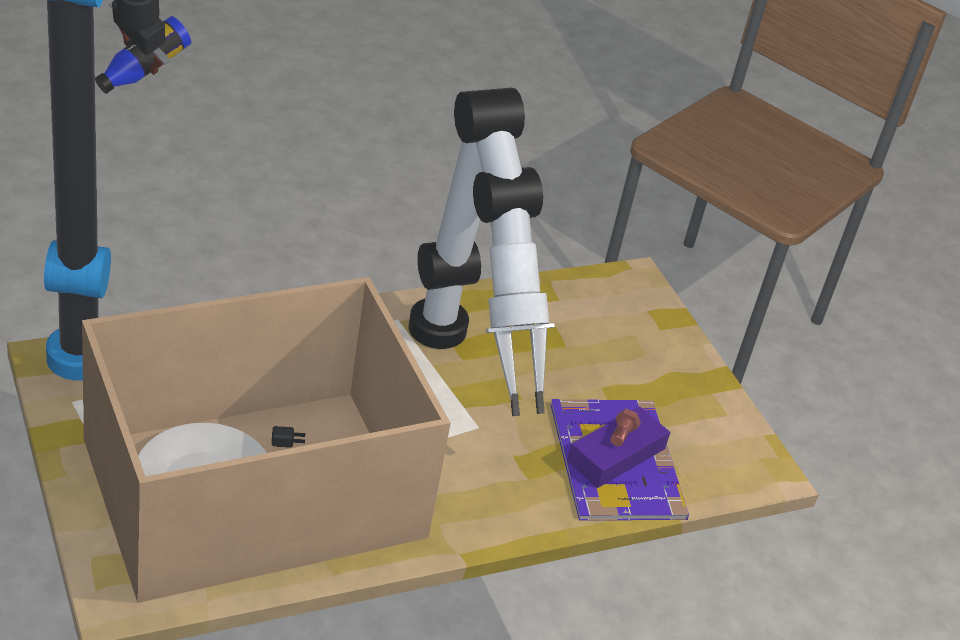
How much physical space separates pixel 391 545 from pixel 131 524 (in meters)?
0.36

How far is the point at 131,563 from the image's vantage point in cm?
199.5

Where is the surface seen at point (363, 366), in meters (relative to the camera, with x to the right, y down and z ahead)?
(-0.167, 0.067, 2.267)

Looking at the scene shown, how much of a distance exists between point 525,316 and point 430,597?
0.99 m

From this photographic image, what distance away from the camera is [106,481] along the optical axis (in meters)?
2.08

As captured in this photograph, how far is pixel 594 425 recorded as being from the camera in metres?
2.36

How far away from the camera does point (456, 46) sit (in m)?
4.52

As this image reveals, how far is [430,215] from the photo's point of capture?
153.10 inches

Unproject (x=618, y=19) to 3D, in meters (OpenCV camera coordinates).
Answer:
(0.420, -0.910, 4.786)

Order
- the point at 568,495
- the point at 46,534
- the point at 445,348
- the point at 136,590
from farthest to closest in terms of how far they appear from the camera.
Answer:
the point at 46,534
the point at 445,348
the point at 568,495
the point at 136,590

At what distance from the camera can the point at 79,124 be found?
200.9cm

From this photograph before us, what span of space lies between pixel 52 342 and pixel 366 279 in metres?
0.47

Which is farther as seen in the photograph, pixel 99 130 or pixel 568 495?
pixel 99 130

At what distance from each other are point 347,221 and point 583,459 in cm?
168.4

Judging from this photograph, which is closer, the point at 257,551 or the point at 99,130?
the point at 257,551

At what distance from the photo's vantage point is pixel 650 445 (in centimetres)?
230.0

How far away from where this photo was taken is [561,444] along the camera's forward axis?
2333 mm

